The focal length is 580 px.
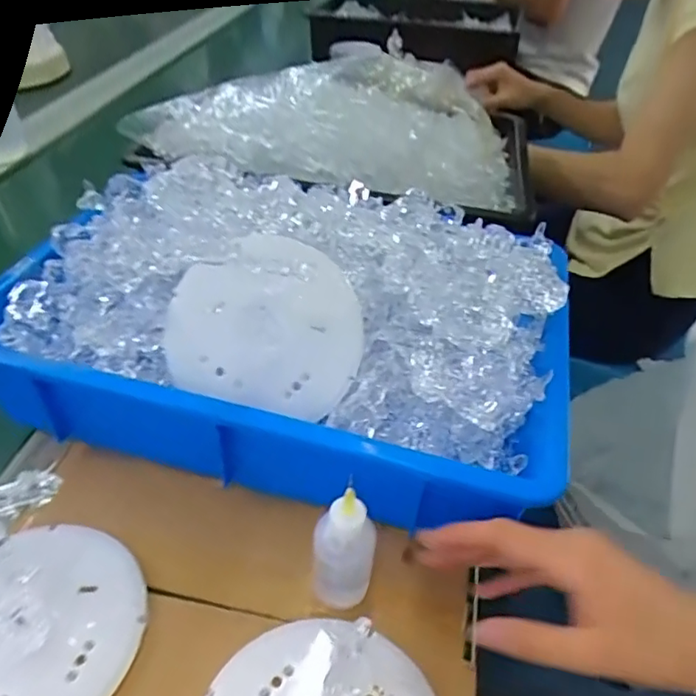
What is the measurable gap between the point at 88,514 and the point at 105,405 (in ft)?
0.249

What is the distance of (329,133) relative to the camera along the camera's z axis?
54.4cm

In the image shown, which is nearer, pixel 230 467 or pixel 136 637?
pixel 136 637

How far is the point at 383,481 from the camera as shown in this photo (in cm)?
34.4

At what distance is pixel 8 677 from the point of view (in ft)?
1.028

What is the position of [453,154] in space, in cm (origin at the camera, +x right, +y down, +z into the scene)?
(11.1, -20.3, 61.2)

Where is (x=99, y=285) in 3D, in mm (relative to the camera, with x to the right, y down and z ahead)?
(-185, -46, 435)

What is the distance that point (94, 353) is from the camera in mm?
398

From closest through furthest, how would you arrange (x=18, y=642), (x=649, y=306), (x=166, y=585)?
1. (x=18, y=642)
2. (x=166, y=585)
3. (x=649, y=306)

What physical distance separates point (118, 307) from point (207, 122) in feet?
0.855

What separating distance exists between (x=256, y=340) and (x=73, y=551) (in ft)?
0.576

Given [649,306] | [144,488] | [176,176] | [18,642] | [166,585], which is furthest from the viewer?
[649,306]

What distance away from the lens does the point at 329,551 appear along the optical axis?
1.053ft

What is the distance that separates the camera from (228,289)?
14.94 inches

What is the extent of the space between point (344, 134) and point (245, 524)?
1.172 ft

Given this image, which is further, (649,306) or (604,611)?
(649,306)

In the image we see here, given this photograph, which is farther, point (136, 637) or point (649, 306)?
point (649, 306)

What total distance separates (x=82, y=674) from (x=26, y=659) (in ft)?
0.107

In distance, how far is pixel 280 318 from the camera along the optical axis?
0.371 m

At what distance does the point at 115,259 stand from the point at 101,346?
77 millimetres

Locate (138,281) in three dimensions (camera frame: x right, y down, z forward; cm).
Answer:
(-15.4, -4.9, 43.0)

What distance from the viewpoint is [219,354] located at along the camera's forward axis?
0.384 meters

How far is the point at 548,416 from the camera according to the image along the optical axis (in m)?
0.367
